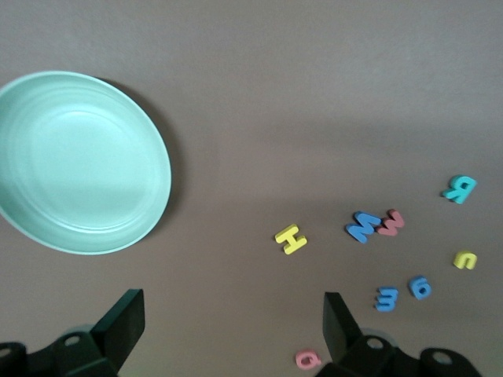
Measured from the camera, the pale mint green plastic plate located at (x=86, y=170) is 34.1 centimetres away.
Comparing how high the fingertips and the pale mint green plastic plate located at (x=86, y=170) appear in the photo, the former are lower.
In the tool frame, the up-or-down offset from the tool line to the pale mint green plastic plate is 7.0 centimetres up.
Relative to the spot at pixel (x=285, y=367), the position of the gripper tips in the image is higher.
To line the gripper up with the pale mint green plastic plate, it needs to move 17.8 centimetres left.
